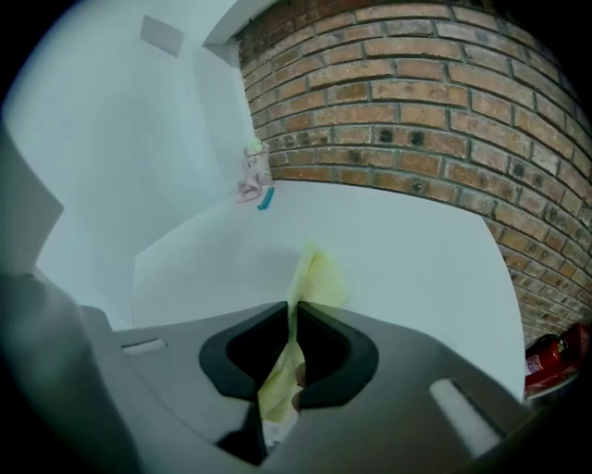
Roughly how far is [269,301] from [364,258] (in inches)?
5.41

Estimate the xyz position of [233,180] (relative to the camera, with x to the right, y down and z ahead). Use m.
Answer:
(-0.259, -0.231, 0.538)

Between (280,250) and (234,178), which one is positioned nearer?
(280,250)

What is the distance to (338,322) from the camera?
70 mm

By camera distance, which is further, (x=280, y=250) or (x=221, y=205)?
(x=221, y=205)

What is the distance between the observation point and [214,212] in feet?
1.383

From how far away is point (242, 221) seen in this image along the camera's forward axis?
33.0 cm

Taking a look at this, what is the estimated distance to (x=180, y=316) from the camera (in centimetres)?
14.6

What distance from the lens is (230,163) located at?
0.504m

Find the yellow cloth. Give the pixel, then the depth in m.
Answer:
[314, 279], 0.120 m

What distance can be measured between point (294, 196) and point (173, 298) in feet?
1.203

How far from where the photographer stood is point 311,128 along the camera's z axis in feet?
1.235

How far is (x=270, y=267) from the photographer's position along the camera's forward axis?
7.83 inches

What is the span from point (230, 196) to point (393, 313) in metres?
0.591

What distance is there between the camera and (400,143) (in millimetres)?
259

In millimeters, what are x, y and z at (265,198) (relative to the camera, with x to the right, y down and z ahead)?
(-88, -111, 412)

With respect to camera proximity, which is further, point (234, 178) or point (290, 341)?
point (234, 178)

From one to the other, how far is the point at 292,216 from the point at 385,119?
33.7cm
